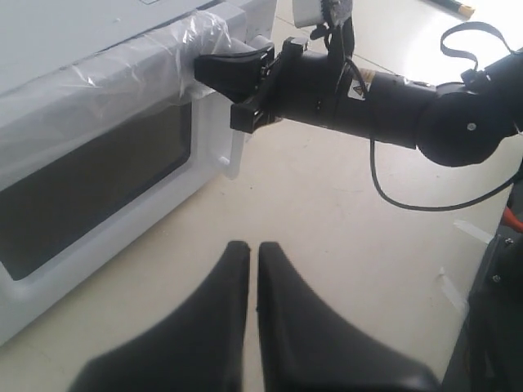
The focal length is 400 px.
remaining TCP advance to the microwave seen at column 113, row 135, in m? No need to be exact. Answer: Looks like 0.23 m.
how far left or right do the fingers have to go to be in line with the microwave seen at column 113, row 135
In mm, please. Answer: Estimate: 124 mm to the left.
